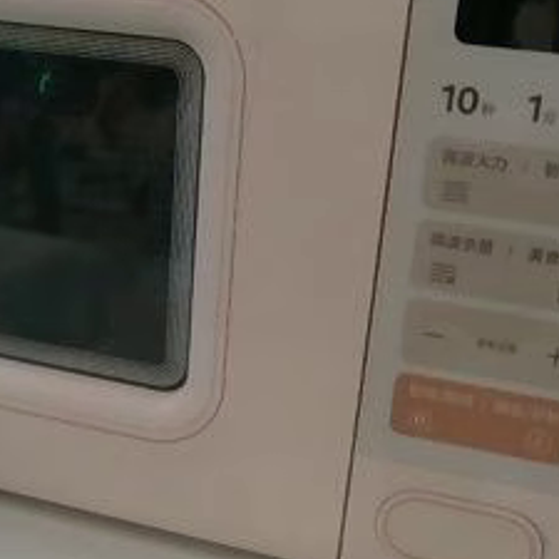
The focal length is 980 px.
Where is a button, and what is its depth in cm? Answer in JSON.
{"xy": [440, 530], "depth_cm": 34.1}
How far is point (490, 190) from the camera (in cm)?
29.5
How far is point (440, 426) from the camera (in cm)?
32.7
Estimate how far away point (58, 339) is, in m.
0.370
